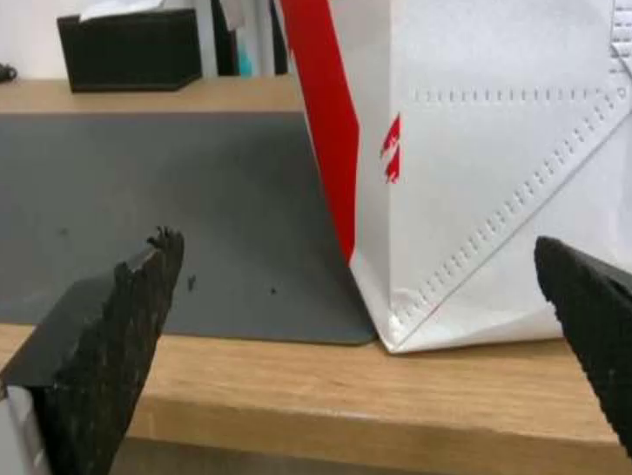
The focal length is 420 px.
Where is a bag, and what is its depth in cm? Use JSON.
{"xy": [512, 88], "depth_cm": 21.4}
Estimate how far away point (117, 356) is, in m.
0.094
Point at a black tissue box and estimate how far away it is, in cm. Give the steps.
Pixel: (137, 51)
Opposite edges: (64, 56), (198, 47)
Size in the image = sqrt((198 - 64)**2 + (56 - 47)**2) = 134 px
Real size ~ 22.7 cm
Distance = focal length * real size / size in the image = 420 * 22.7 / 134 = 71.1 cm
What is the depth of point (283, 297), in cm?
28.3
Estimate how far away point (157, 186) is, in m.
0.415
